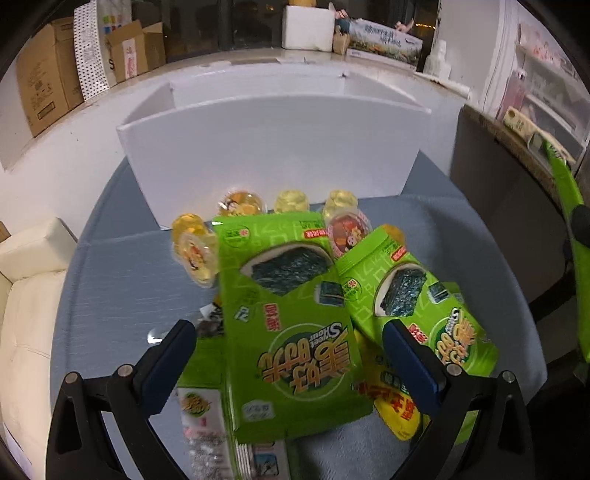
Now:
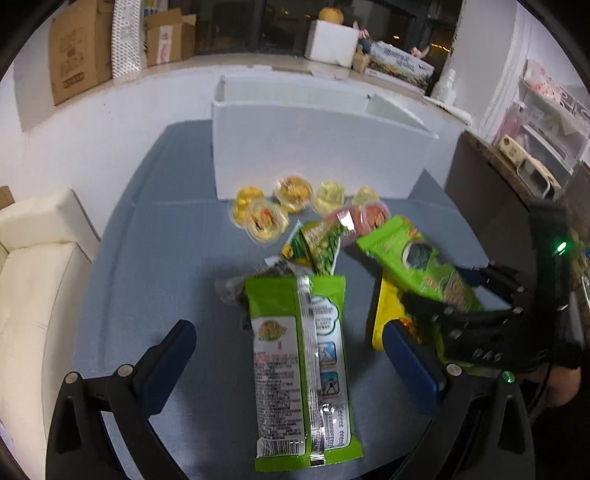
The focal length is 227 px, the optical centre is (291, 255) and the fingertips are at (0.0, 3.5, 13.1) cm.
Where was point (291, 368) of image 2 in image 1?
[218, 446]
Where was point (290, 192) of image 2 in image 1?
[231, 215]
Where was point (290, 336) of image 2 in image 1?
[216, 413]
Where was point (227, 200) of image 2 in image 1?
[171, 230]
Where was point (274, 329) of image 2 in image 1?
[197, 404]
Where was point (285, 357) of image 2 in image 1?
[212, 435]
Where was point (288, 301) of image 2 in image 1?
[213, 371]
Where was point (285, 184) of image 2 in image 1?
[226, 203]
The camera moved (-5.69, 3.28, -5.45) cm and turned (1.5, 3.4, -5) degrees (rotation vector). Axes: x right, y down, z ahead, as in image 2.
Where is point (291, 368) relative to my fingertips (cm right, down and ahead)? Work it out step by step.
In image 1: (218, 446)
Lens distortion: too large to triangulate
Estimated depth ≈ 14.0 cm
Right of the camera ≈ 0.0 cm
Down from the camera ≈ 7.6 cm
Offset = (right, down, depth) - fingertips = (0.0, 7.6, 14.0) - (0.0, 3.5, 13.1) = (0.0, 4.1, 0.9) cm
Would closing now pinch that exact spot? no
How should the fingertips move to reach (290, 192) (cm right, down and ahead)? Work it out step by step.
In image 1: (231, 215)
Lens distortion: small
With the camera's turn undone = (231, 215) rotated by (-1.5, -3.4, 5) degrees = (220, 215)
Disparity in x = 220 - 290 = -70 px
Pixels from centre = 220 - 291 = -71 px
Depth = (focal length * move right - pixels from centre * move ahead) / disparity = (227 * (-5.69) - (-71) * (-5.45)) / (-70) = (-1291.63 - 386.95) / (-70) = -1678.58 / (-70) = 24.0 cm
Right of the camera = (x - centre x) * depth / focal length = (290 - 291) * 24.0 / 227 = -0.1 cm
Down from the camera = (y - centre y) * depth / focal length = (192 - 255) * 24.0 / 227 = -6.7 cm
Offset = (right, down, depth) - fingertips = (-0.1, -6.7, 24.0) - (0.0, 3.5, 13.1) = (-0.1, -10.2, 10.9) cm
Would closing now pinch that exact spot? no
